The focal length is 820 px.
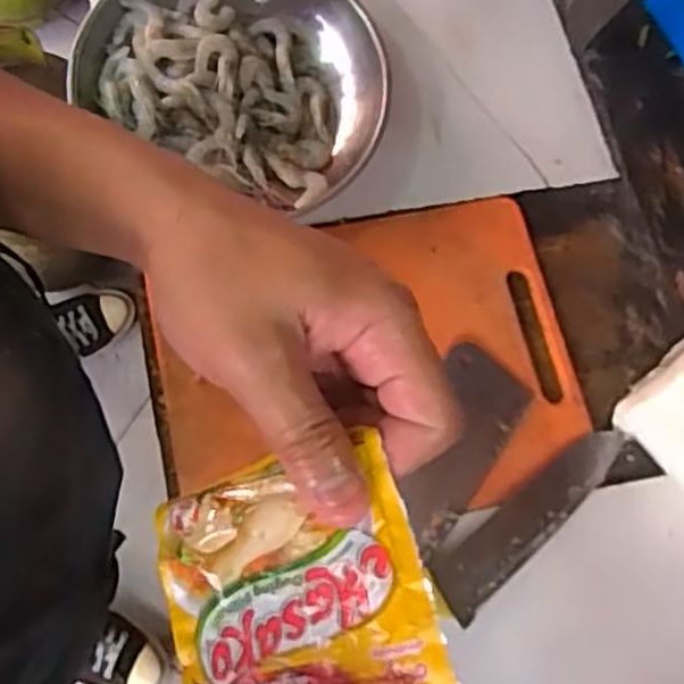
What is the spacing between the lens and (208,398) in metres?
0.628

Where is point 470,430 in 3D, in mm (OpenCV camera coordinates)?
(89, 58, 669)

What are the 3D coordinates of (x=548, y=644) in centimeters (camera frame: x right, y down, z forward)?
(12.9, 19.4, 65.0)

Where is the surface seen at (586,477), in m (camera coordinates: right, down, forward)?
(0.169, 0.089, 0.681)

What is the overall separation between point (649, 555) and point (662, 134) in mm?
326

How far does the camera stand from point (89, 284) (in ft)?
4.731

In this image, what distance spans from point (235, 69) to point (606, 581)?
0.456m

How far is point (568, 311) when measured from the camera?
0.711 metres

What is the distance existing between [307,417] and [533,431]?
0.431 metres

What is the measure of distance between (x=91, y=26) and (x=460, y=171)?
33.4 centimetres

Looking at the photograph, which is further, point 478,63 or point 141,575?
point 141,575

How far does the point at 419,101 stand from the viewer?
680mm

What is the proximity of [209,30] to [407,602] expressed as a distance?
50.8 cm

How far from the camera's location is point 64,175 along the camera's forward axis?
305 mm

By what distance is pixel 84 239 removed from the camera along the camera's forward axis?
0.315 m

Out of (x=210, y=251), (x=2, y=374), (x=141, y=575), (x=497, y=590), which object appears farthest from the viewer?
(x=141, y=575)

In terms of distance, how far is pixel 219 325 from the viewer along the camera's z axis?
0.264m

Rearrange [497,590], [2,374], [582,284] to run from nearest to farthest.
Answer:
1. [2,374]
2. [497,590]
3. [582,284]

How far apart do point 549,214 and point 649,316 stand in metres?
0.108

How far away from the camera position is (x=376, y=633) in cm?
27.6

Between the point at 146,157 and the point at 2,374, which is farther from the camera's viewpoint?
the point at 2,374

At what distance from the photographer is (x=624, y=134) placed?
73.0 centimetres

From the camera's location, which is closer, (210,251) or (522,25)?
(210,251)
